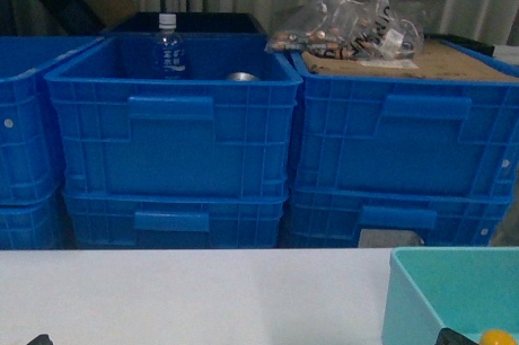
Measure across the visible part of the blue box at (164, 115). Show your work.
True size ≈ 28.9 cm
Edge pixels: (58, 115), (290, 117)
Size in the image = √((290 - 58)² + (117 - 115)²) = 232 px
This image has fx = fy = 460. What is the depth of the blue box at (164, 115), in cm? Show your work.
Depth = focal length · true size / size in the image = 460 · 28.9 / 232 = 57.3 cm
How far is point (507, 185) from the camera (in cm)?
63.7
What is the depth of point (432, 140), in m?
0.608
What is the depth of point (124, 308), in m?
0.503
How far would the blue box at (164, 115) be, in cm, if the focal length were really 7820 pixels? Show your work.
Depth = focal length · true size / size in the image = 7820 · 28.9 / 232 = 974.1 cm
